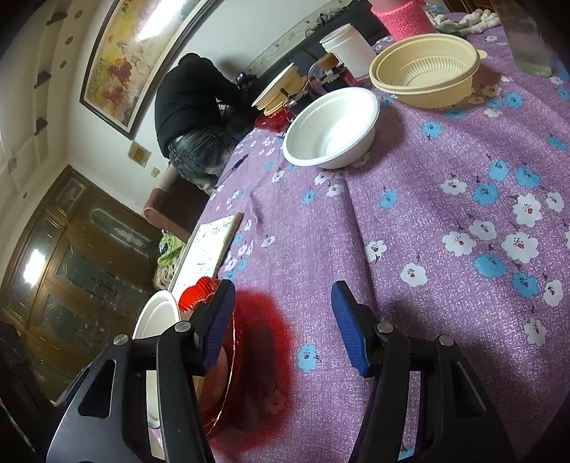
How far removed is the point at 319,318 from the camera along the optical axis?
0.524 feet

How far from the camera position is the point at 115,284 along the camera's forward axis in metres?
2.293

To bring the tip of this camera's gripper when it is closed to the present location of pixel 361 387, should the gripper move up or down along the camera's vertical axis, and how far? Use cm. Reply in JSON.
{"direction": "down", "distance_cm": 5.9}

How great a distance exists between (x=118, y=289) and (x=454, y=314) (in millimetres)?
3292

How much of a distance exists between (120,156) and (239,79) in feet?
6.176

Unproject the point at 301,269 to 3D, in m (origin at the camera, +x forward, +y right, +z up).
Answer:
(0.205, 0.018, -0.034)

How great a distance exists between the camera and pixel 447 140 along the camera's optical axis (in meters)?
0.140

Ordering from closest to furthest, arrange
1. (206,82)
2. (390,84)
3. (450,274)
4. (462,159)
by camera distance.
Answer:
(450,274) < (462,159) < (390,84) < (206,82)

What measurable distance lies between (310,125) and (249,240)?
0.181 m

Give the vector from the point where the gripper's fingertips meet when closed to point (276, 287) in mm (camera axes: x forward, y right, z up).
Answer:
(84, -6, -17)

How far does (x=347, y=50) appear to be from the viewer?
287mm

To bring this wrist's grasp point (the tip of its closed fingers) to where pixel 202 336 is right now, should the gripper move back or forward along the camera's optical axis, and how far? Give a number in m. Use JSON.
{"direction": "back", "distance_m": 0.055}

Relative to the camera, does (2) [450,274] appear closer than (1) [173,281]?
Yes

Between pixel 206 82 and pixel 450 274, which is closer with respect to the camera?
pixel 450 274

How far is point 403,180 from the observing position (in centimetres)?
16.2

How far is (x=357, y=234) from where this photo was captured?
173mm

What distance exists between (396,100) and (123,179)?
3.285m

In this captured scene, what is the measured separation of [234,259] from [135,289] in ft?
9.964

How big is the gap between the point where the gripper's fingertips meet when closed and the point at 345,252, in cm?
6.5

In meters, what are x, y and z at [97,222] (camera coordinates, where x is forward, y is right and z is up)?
(2.339, -2.680, 0.165)

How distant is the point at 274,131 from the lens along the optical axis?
0.487m

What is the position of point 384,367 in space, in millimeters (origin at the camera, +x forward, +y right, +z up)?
(56, 34, -44)

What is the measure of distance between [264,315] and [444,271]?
0.164m

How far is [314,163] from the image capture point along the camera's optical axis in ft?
0.691

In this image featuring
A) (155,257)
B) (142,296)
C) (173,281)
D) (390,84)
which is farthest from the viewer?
(155,257)

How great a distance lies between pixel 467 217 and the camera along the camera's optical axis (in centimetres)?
10.7

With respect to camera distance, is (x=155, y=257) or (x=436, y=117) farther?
(x=155, y=257)
